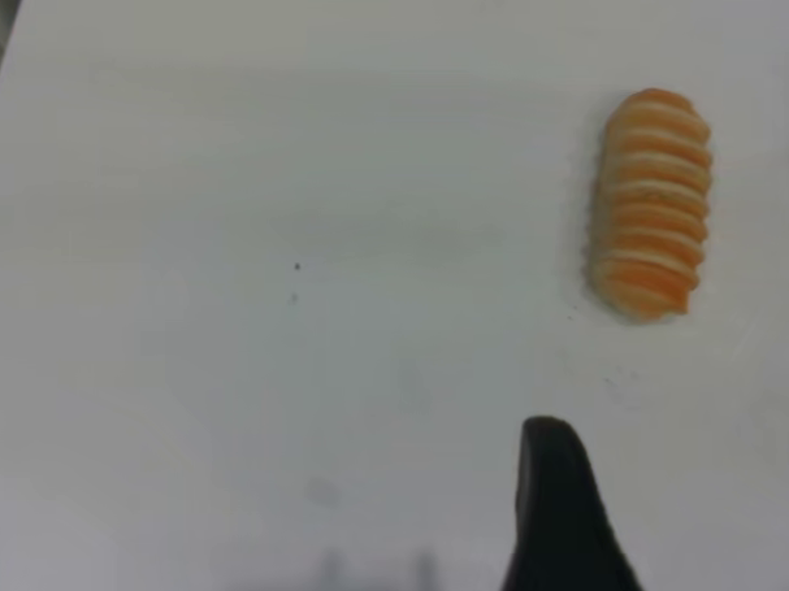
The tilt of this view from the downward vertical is 21 degrees.
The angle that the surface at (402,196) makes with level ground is 0 degrees.
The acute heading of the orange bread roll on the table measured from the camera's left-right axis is 79 degrees.
